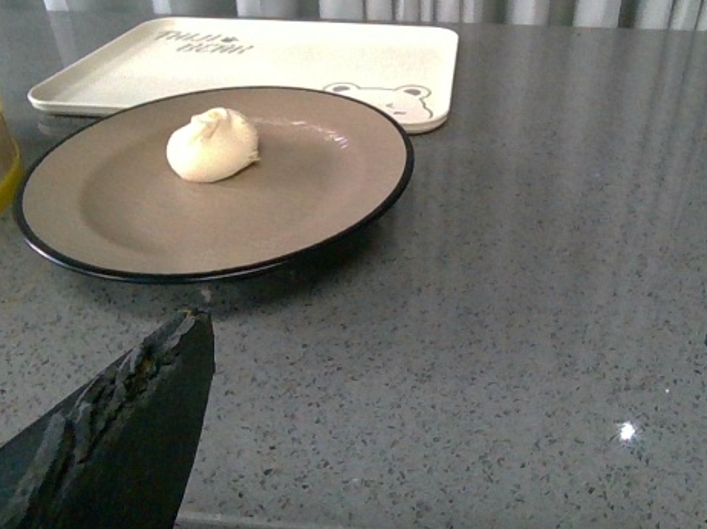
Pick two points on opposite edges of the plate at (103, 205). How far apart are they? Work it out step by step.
Physical span ≈ 21.4 cm
Edges: (16, 203), (412, 166)
Span in pixels = √((412 - 16)² + (203 - 166)²) = 398 px
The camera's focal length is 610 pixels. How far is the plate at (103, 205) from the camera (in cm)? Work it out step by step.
Depth = focal length × physical span / span in pixels = 610 × 21.4 / 398 = 32.8 cm
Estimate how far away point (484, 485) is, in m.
0.234
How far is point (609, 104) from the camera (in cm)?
56.4
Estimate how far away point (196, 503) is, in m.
0.227
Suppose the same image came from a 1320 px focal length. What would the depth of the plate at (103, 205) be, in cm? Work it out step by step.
Depth = focal length × physical span / span in pixels = 1320 × 21.4 / 398 = 71.0 cm
